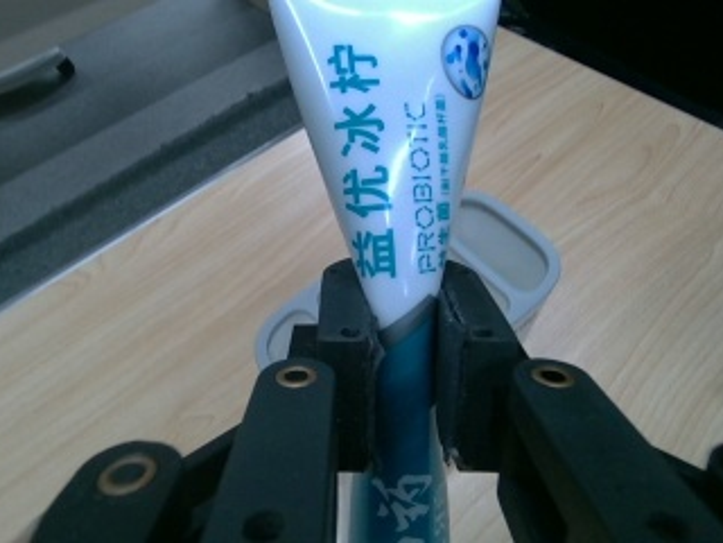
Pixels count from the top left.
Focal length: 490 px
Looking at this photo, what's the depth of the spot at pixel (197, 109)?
1.45 metres.

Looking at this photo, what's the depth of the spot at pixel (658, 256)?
0.37 metres.

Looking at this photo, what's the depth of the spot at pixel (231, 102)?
1.46 metres.

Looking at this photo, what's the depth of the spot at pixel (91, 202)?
1.26 metres.

